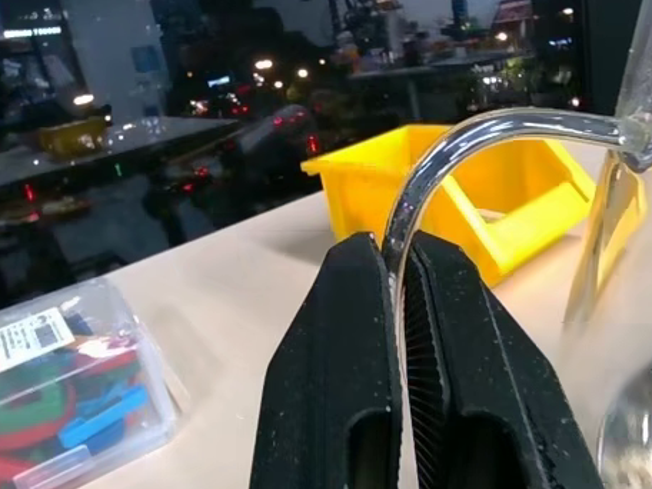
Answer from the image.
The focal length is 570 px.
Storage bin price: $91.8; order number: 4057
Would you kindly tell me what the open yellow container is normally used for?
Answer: It is normally used for storing and sorting small items.
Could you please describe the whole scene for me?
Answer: A black gripper is holding a curved, shiny metal piece above a pale tabletop. A yellow open bin and a clear plastic box of colorful items sit on the table. Behind it, a dark window shows city lights and reflections.
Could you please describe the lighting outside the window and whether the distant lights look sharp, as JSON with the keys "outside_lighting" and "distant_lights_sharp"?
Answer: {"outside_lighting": "dark", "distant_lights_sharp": false}
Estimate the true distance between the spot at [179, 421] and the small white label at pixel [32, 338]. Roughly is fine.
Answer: 81 mm
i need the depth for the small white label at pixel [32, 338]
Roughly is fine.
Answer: 272 mm
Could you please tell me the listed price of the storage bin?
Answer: $91.8
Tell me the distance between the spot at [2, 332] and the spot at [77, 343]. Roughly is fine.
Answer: 54 mm
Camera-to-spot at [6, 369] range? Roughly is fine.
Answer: 250 mm
